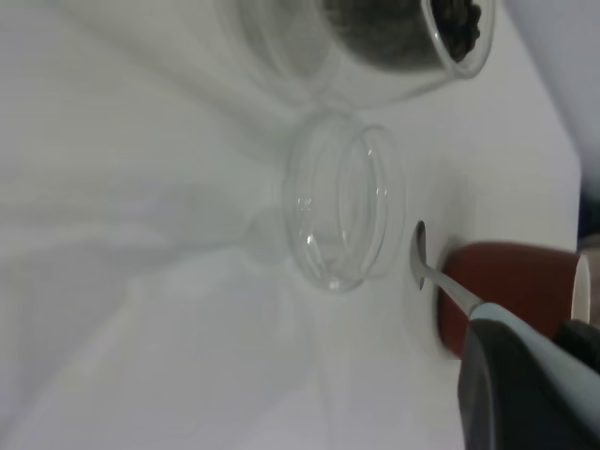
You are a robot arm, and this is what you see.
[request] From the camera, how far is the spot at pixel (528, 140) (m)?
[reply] 0.617 meters.
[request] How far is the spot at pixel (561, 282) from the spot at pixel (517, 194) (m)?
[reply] 0.236 meters.
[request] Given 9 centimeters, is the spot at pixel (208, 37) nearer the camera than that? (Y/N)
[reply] N.
